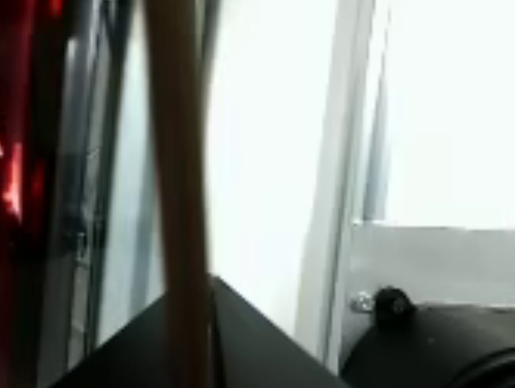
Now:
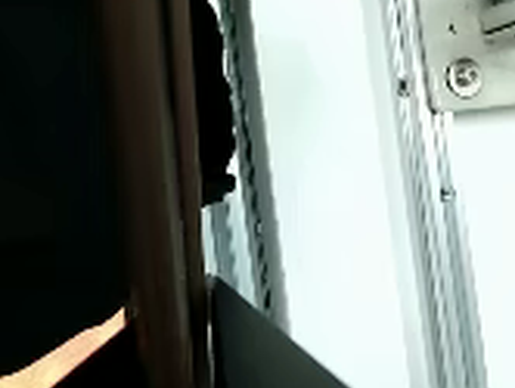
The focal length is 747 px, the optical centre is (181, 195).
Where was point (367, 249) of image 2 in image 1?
[307, 19]
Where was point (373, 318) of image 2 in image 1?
[297, 85]
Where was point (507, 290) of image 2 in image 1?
[439, 99]
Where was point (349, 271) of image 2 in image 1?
[283, 34]
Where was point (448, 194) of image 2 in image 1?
out of view
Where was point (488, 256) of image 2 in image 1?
[429, 61]
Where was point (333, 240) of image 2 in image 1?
[275, 0]
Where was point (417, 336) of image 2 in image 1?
[336, 115]
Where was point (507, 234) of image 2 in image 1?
[454, 46]
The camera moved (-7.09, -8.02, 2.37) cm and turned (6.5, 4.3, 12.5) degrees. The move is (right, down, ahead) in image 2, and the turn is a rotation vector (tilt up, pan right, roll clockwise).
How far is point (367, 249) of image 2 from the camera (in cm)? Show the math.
In image 1: (307, 19)
Lens distortion: small
Corrected for the turn = (307, 19) rotated by (-6.5, -4.3, -12.5) degrees = (218, 91)
Shift in y = 91 − 249 = -158 px
Pixels from centre = 91 − 195 = -104 px
Depth = (focal length × move down − pixels from centre × move ahead) ÷ shift = (747 × (-8.02) − (-104) × 2.37) ÷ (-158) = (-5990.94 − (-246.48)) ÷ (-158) = -5744.46 ÷ (-158) = 36.4 cm
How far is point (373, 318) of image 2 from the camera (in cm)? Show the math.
In image 1: (297, 85)
Lens distortion: small
Corrected for the turn = (297, 85) rotated by (-6.5, -4.3, -12.5) degrees = (223, 154)
Shift in y = 154 − 318 = -164 px
Pixels from centre = 154 − 195 = -41 px
Depth = (focal length × move down − pixels from centre × move ahead) ÷ shift = (747 × (-8.02) − (-41) × 2.37) ÷ (-164) = (-5990.94 − (-97.17)) ÷ (-164) = -5893.77 ÷ (-164) = 35.9 cm
